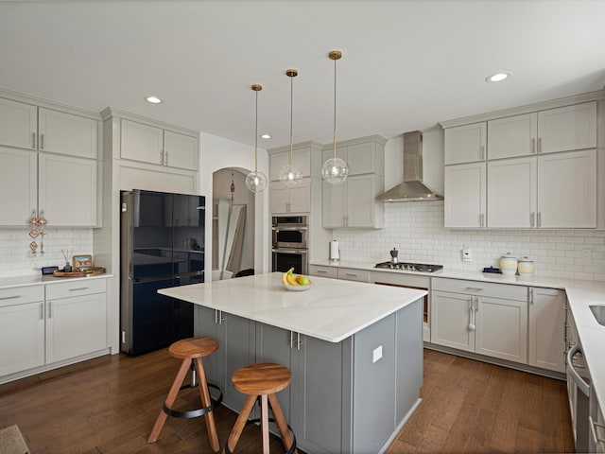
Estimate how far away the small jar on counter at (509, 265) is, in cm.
354.1
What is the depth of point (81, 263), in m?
3.656
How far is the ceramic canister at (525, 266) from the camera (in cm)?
343.9
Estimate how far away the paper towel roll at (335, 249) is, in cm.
503.9
